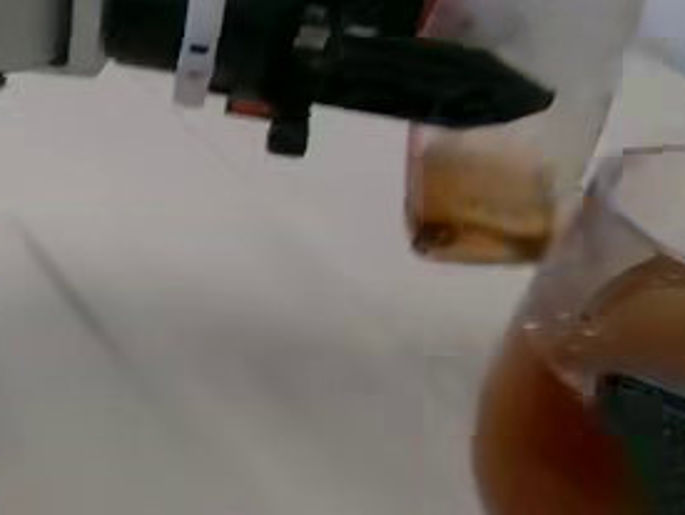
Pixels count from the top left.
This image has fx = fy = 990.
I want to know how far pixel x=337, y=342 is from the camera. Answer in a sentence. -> The range from the camera to pixel x=337, y=342 is 43.8 centimetres.
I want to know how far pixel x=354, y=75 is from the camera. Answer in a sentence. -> The range from the camera to pixel x=354, y=75 is 31.4 centimetres.
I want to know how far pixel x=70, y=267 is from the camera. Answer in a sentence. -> The range from the camera to pixel x=70, y=267 is 44.6 centimetres.
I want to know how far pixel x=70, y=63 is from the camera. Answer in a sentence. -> The range from the camera to pixel x=70, y=63 is 31.3 centimetres.
